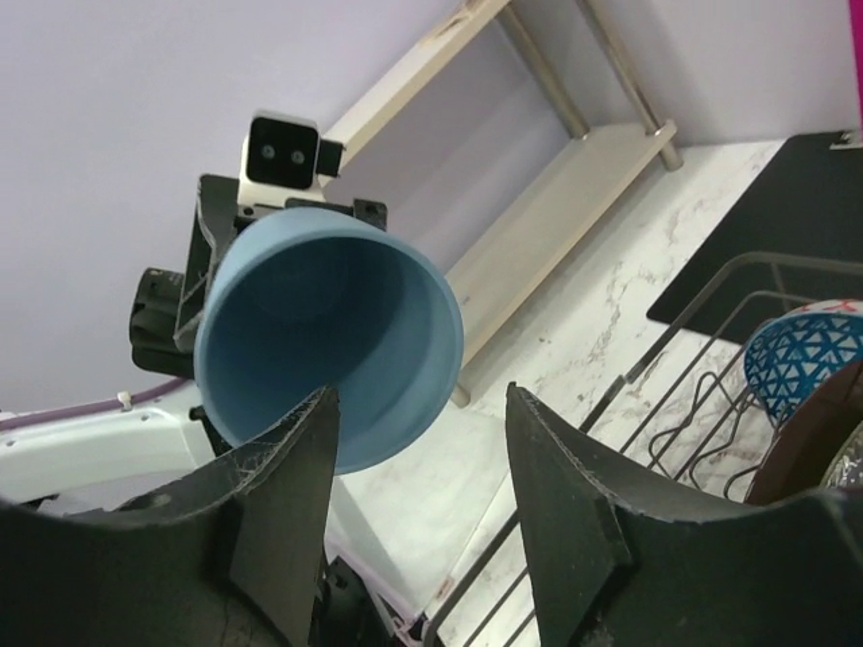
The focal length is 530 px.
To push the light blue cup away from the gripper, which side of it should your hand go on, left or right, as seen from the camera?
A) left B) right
B)
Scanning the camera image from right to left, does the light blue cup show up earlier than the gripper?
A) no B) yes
A)
